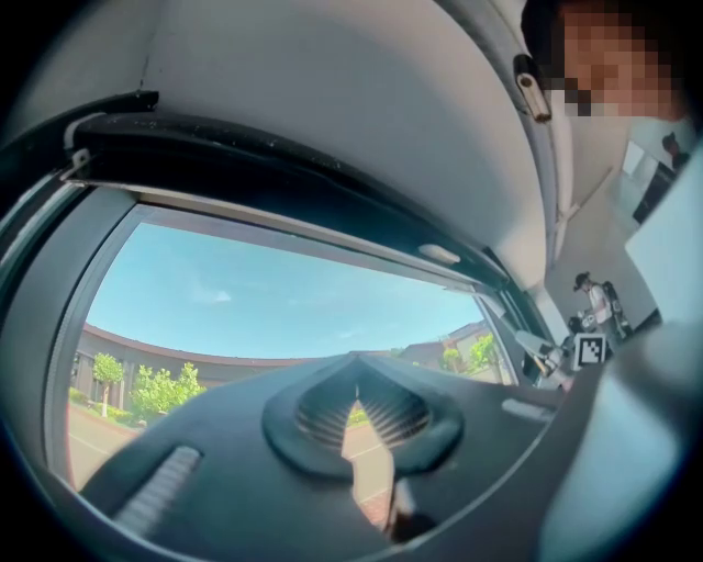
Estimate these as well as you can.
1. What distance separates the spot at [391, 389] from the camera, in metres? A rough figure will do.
Roughly 0.07 m.
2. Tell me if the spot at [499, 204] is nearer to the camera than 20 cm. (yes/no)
No.
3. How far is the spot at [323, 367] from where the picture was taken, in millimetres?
Roughly 84 mm.
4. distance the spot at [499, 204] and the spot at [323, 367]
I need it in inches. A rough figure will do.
Roughly 19 in.
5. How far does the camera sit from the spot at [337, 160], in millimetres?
Roughly 201 mm.
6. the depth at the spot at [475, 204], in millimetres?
Roughly 294 mm.
